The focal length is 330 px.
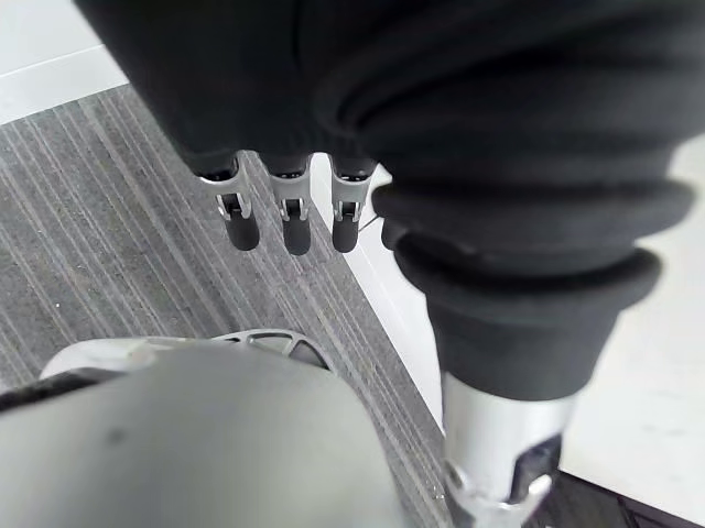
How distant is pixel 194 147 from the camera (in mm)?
83

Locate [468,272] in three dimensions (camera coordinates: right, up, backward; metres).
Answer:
(0.017, 0.000, -0.054)

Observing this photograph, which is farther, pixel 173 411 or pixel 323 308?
pixel 323 308

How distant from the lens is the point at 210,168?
128 mm

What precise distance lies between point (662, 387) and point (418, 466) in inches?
19.33

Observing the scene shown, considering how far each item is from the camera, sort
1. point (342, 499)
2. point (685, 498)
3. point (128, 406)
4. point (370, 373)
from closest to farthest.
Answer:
1. point (128, 406)
2. point (342, 499)
3. point (685, 498)
4. point (370, 373)

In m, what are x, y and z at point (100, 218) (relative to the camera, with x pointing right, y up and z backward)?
(-0.377, 0.079, -0.479)

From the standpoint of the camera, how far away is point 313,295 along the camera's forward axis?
58.5 cm

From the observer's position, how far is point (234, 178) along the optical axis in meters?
0.14

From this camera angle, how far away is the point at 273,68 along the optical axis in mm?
58

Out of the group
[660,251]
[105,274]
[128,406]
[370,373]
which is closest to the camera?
[128,406]

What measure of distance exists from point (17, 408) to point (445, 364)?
0.11m

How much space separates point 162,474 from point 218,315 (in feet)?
1.46

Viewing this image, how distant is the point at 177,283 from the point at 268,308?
14.0cm

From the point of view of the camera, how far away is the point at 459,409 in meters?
0.07

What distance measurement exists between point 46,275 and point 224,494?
521 millimetres

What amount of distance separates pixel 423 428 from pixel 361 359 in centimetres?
19.5

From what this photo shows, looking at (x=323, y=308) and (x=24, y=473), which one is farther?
(x=323, y=308)

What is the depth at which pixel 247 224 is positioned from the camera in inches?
6.92

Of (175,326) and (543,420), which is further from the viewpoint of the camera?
(175,326)

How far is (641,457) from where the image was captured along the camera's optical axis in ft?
1.07

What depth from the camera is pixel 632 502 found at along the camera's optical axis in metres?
0.37

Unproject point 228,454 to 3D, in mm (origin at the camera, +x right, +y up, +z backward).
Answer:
(-50, -68, -124)
